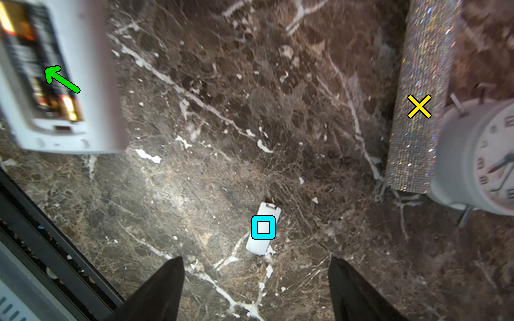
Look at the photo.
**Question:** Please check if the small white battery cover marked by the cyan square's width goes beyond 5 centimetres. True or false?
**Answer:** False

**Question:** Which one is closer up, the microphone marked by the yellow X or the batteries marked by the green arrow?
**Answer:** The batteries

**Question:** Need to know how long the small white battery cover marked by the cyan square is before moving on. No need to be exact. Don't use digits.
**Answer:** Six centimetres

